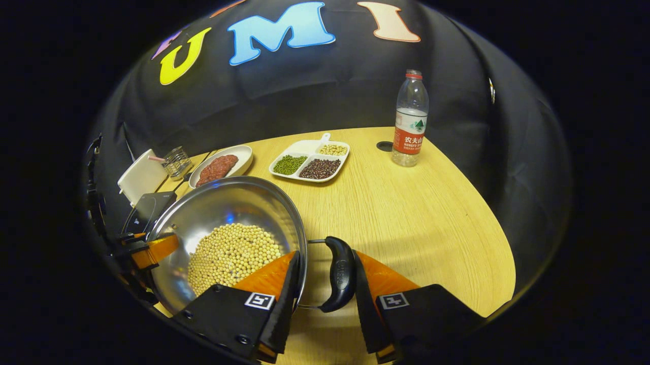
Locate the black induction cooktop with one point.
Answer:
(148, 210)

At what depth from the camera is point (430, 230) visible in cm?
18.9

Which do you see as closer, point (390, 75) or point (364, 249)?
point (364, 249)

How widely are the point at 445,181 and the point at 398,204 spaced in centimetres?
12.9

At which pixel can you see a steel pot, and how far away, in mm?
(228,200), 225 mm

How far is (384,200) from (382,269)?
0.16 meters

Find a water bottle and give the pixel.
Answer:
(410, 119)

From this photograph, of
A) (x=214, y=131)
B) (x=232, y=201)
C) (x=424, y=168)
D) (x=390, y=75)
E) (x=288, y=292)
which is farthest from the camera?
(x=214, y=131)

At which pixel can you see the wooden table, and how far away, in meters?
[431, 213], 0.211 meters

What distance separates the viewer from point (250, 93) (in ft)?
1.37

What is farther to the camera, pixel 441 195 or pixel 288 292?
pixel 441 195

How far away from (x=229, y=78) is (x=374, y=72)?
0.48 meters

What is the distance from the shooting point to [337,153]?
35.9 centimetres

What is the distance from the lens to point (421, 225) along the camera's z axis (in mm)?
199

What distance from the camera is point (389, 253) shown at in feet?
0.58

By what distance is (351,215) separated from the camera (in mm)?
236

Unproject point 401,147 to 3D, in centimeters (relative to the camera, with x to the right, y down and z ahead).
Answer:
(14.7, -8.7, 28.5)

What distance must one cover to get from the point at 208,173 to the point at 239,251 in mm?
307

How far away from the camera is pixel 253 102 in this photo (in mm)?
443

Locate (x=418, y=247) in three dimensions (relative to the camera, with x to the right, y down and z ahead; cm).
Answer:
(12.0, 9.0, 17.3)

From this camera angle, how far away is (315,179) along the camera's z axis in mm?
293
